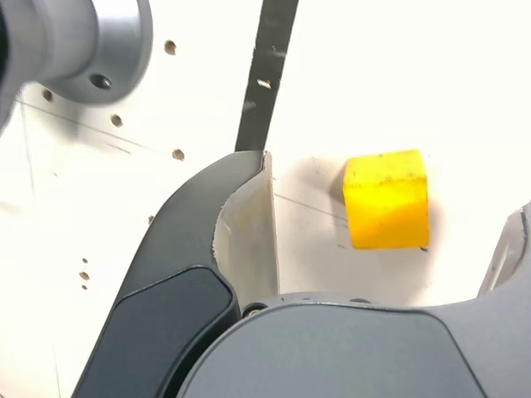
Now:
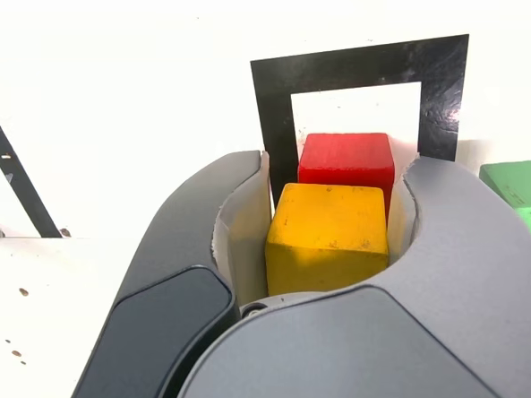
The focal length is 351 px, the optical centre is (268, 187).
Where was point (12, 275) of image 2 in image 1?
[154, 200]
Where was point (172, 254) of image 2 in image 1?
on the gripper
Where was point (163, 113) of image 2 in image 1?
[495, 119]
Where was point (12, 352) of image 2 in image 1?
[80, 273]
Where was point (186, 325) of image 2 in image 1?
on the gripper
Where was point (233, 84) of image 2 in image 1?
out of view
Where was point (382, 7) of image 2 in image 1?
out of view
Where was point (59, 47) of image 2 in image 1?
[436, 8]
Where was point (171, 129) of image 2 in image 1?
[489, 137]
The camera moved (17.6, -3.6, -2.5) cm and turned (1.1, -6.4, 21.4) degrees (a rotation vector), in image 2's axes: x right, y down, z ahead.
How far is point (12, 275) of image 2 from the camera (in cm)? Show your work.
Match in image 1: (154, 200)
Lens distortion: small
With the camera's turn undone = (154, 200) rotated by (-1.1, 6.4, -21.4) degrees = (208, 239)
Shift in x = 208 − 12 = 196 px
Pixels from centre = 208 − 268 = -60 px
Depth = (focal length × move right − pixels from centre × move ahead) / shift = (351 × 17.6 − (-60) × (-2.5)) / 196 = (6177.6 − 150) / 196 = 6027.6 / 196 = 30.8 cm
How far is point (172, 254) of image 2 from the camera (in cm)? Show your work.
Match in image 1: it moves with the camera, so can't triangulate
Depth by eye ≈ 7.9 cm
